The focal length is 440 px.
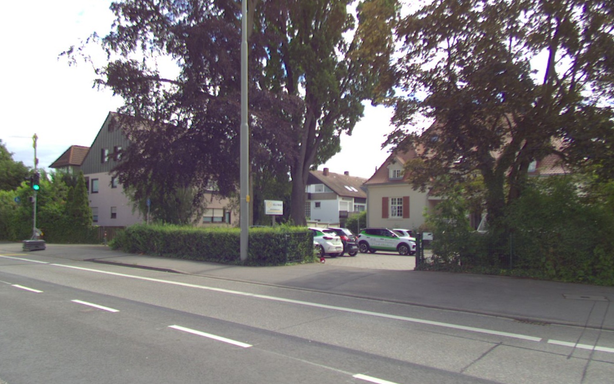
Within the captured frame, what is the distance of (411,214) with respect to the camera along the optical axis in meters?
37.8

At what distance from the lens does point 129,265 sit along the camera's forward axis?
15648mm

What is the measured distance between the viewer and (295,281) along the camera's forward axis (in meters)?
12.0

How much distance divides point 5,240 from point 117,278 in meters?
22.4

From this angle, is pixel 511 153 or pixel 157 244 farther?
pixel 157 244

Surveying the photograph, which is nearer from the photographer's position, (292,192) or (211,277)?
(211,277)

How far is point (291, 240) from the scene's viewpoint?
15.2 m

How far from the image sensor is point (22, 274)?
484 inches

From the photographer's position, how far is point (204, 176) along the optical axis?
1028 inches

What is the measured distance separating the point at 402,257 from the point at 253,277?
1584cm

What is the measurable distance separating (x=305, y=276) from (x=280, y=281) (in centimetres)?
105

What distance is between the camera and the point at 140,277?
42.7ft

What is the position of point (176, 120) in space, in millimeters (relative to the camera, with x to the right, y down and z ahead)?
(-8690, -4626, 28607)

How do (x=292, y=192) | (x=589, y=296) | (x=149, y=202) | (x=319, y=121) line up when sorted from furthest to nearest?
(x=319, y=121)
(x=292, y=192)
(x=149, y=202)
(x=589, y=296)

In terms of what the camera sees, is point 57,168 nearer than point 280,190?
No

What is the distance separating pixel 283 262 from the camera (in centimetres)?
1487

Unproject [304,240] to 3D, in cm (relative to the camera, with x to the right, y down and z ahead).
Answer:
(-11, 171, 1596)

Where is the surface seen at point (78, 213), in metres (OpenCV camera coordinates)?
(-15.37, 1.41, 28.28)

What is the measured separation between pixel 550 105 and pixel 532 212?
270 centimetres

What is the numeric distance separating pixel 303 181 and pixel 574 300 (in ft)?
75.8

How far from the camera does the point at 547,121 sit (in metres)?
11.2

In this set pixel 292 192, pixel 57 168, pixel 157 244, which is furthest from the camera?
pixel 57 168

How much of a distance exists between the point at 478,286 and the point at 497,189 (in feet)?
12.7
